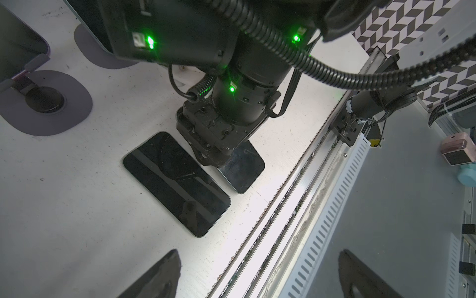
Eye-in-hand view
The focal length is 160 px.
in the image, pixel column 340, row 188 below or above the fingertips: above
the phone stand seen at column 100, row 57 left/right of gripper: left
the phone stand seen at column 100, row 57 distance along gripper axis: 22.7 centimetres
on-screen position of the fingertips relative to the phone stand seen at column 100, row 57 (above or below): below
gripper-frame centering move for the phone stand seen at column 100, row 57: left 22.7 centimetres, up 10.7 centimetres
